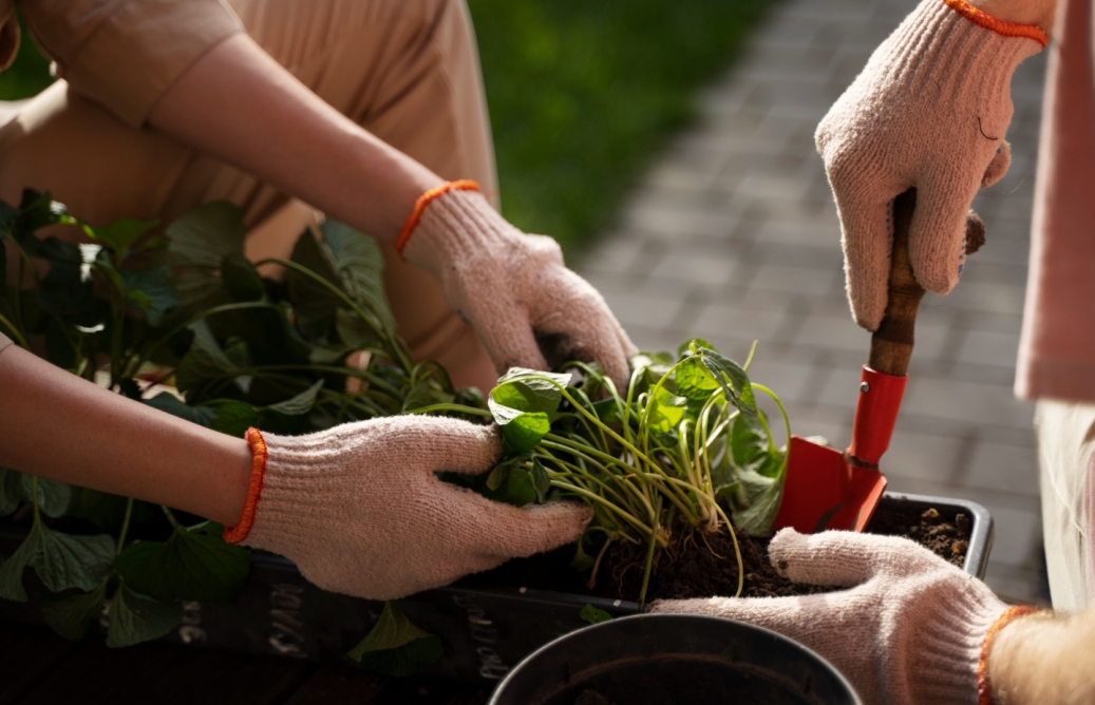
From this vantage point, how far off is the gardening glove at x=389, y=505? 95.4 cm
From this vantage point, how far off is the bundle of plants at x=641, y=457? 102.5 cm
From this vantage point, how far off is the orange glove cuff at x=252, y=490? 95.0 cm
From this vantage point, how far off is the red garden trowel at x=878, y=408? 102.2 cm
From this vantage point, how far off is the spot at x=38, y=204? 111.8 cm
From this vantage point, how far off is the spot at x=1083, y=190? 79.6 cm
